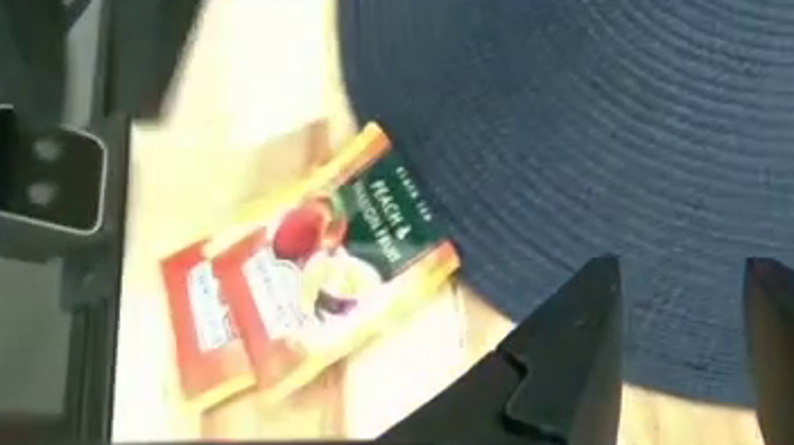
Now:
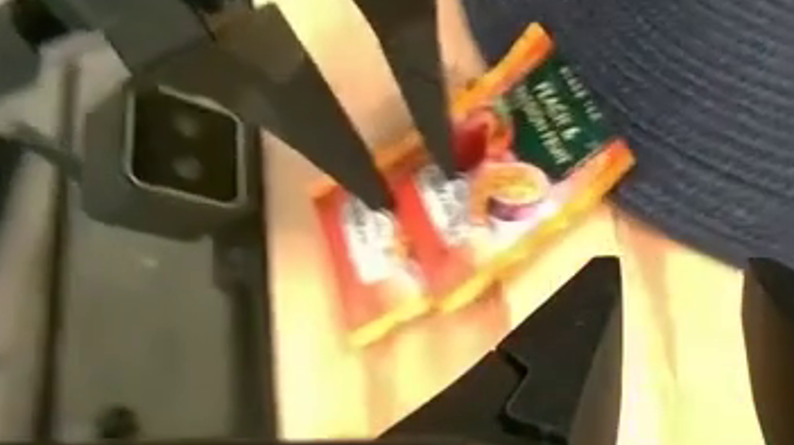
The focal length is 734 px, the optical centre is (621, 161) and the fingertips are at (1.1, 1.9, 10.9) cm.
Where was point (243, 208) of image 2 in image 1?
[100, 235]
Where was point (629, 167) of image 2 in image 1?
[455, 269]
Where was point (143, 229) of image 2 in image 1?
out of view
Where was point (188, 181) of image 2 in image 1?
[42, 208]
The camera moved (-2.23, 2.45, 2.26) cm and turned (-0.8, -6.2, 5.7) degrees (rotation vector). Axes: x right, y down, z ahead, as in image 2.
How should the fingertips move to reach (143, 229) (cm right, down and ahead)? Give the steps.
In image 1: out of view, so can't triangulate
Estimated depth: about 24.7 cm
Right of the camera: about -16.3 cm
Down from the camera: about 2.3 cm
Offset = (right, down, depth) - fingertips = (-16.3, 2.3, 24.7) - (1.1, 1.9, 10.9) = (-17.4, 0.4, 13.8) cm
Between the fingers? no
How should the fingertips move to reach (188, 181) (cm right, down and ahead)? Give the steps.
In image 1: (42, 208)
Lens distortion: small
With the camera's turn undone = (42, 208) rotated by (0.8, 6.2, -5.7) degrees = (168, 244)
Shift in y = 244 - 181 = 63 px
Pixels from centre = 244 - 161 = 83 px
Depth = (focal length * move down - pixels from centre * move ahead) / shift = (734 * 2.45 - 83 * 2.26) / 63 = (1798.3 - 187.58) / 63 = 1610.72 / 63 = 25.6 cm
Right of the camera: about -15.3 cm
Down from the camera: about 0.7 cm
Offset = (right, down, depth) - fingertips = (-15.3, 0.7, 25.6) - (1.1, 1.9, 10.9) = (-16.4, -1.2, 14.7) cm
Between the fingers? no
